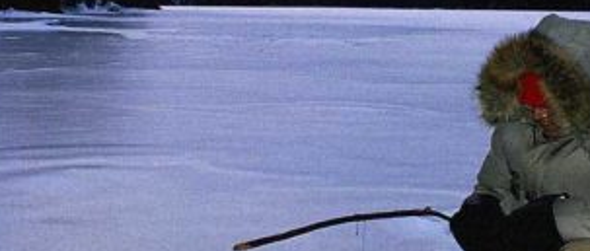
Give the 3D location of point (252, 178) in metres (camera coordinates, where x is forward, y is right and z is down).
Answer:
(5.89, -0.27, 0.33)

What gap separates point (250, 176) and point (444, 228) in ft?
5.29

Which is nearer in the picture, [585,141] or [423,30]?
[585,141]

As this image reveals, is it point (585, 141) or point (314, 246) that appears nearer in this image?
point (585, 141)

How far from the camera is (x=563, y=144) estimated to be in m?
2.61

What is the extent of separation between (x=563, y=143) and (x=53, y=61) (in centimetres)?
1425

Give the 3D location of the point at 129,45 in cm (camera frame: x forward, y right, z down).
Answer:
(2131, -385, -186)

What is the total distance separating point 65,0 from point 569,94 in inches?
2515

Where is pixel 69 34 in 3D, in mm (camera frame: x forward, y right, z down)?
(27680, -6854, -2780)

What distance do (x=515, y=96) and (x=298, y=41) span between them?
22837mm

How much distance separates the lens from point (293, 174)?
6068mm

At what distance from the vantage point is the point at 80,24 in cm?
3820

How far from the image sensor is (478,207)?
8.32 feet

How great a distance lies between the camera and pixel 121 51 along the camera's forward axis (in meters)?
19.0

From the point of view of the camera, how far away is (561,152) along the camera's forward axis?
2.60 m

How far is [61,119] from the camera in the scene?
8.44 m

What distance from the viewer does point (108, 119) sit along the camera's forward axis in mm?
8567

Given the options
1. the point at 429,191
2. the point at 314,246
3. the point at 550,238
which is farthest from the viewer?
the point at 429,191

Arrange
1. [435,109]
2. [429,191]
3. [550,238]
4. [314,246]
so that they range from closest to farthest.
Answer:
[550,238]
[314,246]
[429,191]
[435,109]

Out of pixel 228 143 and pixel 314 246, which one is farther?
pixel 228 143

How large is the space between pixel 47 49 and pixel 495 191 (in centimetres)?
1780

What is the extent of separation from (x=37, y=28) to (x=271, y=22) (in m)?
16.3

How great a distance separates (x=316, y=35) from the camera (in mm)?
30093
